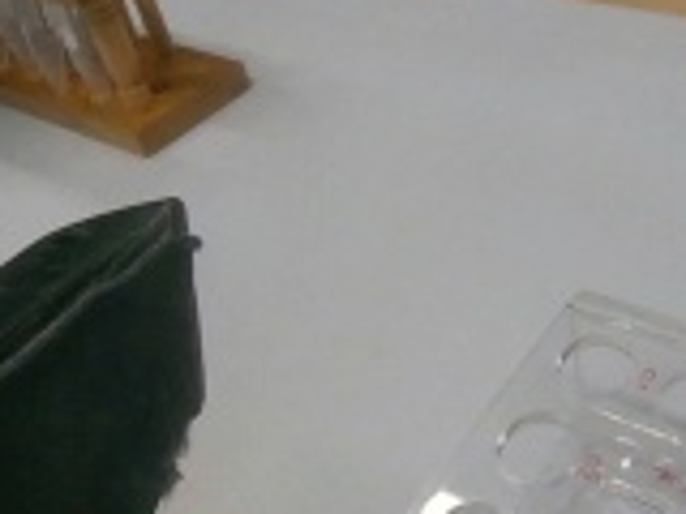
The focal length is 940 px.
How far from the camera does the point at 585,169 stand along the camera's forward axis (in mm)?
366

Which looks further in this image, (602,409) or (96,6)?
(96,6)

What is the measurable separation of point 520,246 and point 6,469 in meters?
0.285

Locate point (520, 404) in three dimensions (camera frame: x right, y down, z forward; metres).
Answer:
(0.038, 0.032, 0.198)

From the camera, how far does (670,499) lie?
17.1cm

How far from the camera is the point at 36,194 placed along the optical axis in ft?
1.506

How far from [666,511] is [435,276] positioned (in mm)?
180

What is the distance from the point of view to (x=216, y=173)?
0.433m

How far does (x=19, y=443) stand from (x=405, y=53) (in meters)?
0.425

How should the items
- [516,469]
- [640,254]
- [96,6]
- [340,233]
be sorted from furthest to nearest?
[96,6] > [340,233] > [640,254] > [516,469]

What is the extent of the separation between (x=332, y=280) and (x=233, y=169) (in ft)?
0.333

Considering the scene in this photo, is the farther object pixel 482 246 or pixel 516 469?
pixel 482 246

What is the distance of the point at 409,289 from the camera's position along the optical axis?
0.341 m

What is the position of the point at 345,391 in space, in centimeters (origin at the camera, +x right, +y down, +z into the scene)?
(0.2, 4.3, 31.2)

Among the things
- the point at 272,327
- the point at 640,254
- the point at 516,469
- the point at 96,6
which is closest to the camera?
the point at 516,469

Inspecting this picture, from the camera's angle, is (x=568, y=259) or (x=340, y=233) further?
(x=340, y=233)

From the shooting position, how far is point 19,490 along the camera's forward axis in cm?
7.2

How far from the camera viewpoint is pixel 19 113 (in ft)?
1.732

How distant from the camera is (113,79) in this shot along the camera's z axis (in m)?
0.477

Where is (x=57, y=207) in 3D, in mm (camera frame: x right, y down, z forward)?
(-121, -23, 446)

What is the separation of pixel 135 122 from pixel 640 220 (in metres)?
0.243

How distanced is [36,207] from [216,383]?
6.39 inches

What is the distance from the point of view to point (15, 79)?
1.739 feet
